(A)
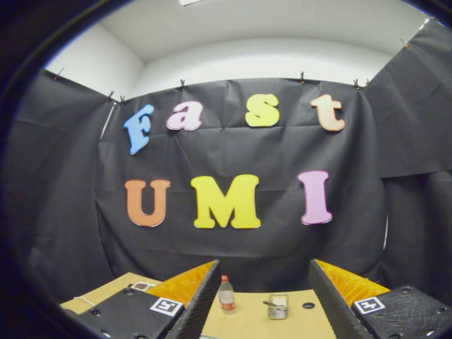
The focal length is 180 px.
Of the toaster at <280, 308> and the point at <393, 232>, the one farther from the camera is the point at <393, 232>.
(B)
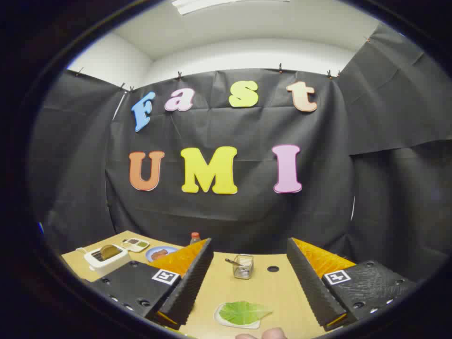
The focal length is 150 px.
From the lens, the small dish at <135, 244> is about 69.8 cm away.
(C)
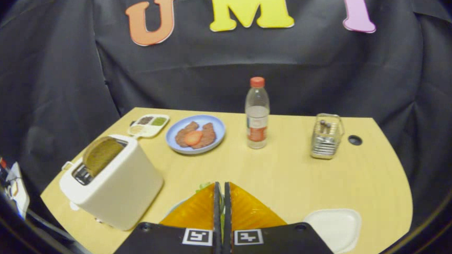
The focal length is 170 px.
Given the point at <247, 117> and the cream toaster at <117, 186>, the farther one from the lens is the point at <247, 117>.
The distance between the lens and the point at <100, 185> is 21.1 cm.
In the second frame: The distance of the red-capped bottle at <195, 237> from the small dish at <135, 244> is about 50.4 cm.
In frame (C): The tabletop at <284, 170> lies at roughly 42.0 cm from the camera.
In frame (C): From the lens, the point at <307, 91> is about 67.3 cm away.
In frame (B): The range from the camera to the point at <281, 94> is 85.0 cm.
